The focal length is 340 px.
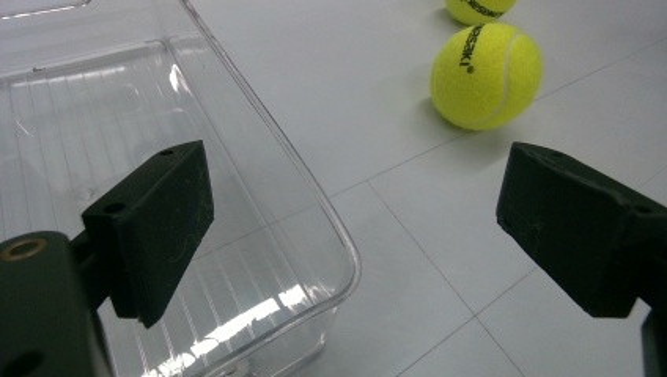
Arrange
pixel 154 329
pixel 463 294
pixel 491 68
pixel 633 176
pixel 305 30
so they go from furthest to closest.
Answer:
pixel 305 30, pixel 633 176, pixel 491 68, pixel 463 294, pixel 154 329

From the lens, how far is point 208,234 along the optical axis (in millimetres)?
168

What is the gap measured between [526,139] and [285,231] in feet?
0.587

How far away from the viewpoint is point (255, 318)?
0.151 m

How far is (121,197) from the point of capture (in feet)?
0.219

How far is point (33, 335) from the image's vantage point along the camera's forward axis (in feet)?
0.142

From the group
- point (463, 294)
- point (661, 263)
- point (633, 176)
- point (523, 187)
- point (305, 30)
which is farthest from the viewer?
point (305, 30)

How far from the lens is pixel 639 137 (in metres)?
0.251

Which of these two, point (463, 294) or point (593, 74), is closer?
point (463, 294)

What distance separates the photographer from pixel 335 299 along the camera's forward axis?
87mm

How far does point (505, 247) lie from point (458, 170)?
0.054m

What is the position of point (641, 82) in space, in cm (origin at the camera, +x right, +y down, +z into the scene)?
(27.0, -9.2, 29.5)

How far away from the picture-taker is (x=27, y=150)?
19.0cm

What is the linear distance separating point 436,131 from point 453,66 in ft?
0.143

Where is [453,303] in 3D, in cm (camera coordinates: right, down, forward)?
(5.8, 5.5, 16.1)

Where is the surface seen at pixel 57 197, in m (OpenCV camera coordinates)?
(-0.141, 0.005, 0.174)

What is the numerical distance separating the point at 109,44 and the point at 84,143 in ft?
0.316

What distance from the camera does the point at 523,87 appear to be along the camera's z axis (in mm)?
195

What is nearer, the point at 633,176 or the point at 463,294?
the point at 463,294

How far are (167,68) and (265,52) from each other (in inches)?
2.82

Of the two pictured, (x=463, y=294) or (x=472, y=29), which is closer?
(x=463, y=294)

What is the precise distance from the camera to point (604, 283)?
0.066 metres

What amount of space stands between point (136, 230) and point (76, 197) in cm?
14.7
